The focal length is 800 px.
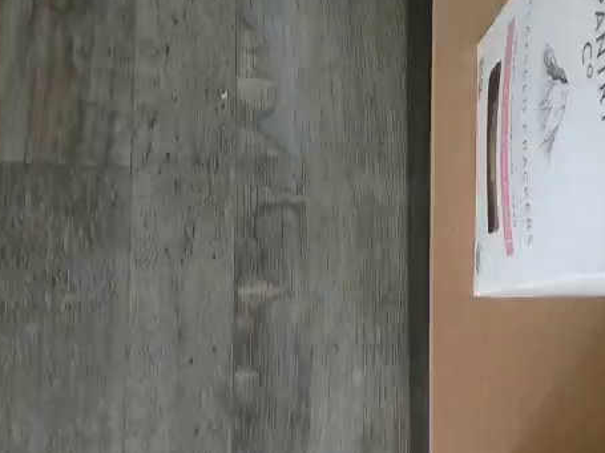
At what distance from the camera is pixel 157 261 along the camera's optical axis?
0.428 metres

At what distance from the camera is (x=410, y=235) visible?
0.430 meters

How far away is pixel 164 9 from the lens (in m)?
0.444

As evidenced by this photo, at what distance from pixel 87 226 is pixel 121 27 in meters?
0.109

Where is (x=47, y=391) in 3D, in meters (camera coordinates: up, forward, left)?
(-0.084, 0.419, 0.130)

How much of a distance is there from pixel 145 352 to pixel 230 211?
0.282 ft

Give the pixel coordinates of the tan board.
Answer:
(555, 383)

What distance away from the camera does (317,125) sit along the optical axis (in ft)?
1.433

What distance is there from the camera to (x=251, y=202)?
0.432 m

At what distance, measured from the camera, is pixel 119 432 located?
416 millimetres

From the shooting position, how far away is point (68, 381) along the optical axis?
419 millimetres

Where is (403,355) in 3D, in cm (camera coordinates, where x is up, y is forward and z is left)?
(-6.9, 42.4, -5.4)

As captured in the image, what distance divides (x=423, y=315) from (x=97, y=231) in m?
0.178

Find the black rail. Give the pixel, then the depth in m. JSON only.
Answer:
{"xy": [419, 251], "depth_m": 0.427}

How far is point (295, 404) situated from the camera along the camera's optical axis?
1.377ft

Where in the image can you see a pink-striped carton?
[581,132]

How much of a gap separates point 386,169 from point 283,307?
0.093 m
